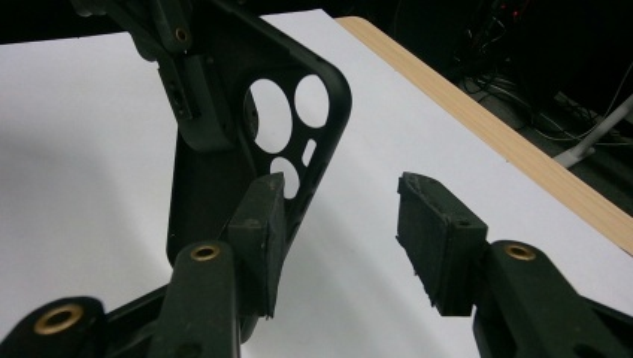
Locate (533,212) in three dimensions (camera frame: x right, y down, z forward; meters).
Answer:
(0.224, 0.035, 0.331)

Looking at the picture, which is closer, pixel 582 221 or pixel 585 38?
pixel 582 221

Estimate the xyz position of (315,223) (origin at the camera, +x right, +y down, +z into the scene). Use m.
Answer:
(0.000, 0.039, 0.284)

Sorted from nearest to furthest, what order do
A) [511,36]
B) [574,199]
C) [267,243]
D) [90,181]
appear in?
[267,243] → [90,181] → [574,199] → [511,36]

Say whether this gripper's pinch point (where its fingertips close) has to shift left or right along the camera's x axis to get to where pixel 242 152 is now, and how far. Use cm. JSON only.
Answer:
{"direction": "left", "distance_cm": 3.9}

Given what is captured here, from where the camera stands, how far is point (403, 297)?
0.252 metres

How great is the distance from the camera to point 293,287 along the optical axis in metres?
0.244

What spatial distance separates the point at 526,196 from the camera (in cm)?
34.5

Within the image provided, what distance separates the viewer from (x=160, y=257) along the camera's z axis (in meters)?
0.244

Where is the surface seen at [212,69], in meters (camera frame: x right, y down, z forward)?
(-0.040, -0.043, 0.127)

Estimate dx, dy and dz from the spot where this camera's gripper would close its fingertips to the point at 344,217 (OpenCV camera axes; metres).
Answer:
(0.017, 0.028, 0.180)

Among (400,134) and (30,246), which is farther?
(400,134)

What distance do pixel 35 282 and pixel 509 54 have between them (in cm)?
213.6

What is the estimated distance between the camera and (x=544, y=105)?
1.468 meters

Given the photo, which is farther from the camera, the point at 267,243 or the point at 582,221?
the point at 582,221

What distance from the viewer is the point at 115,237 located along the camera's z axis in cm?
24.8

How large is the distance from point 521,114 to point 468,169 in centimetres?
157.2

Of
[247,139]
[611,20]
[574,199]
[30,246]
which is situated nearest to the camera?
[247,139]

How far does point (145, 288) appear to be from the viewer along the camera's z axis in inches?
8.96

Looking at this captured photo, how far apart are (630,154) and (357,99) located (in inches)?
71.35

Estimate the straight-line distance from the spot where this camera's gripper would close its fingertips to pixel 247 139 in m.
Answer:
0.050

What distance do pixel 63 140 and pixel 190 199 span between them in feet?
0.733

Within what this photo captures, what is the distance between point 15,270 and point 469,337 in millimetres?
327

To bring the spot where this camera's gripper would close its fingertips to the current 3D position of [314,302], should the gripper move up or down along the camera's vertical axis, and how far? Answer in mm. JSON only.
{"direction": "down", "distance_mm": 85}

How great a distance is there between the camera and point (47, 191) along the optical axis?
10.41 inches

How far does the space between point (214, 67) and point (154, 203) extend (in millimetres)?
184

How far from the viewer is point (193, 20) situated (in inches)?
5.00
